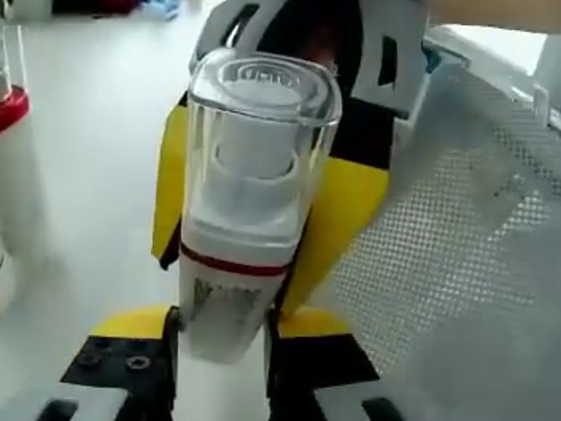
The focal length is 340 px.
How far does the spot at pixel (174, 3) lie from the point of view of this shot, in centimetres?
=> It's about 79.6 centimetres away.
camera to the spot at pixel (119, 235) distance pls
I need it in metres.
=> Approximately 0.244 metres.
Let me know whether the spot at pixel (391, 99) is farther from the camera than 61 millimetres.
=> yes
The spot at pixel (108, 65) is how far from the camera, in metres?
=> That's 0.466 metres.
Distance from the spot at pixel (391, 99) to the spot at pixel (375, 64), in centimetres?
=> Looks like 1.5 centimetres.
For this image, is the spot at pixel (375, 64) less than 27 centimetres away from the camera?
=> yes
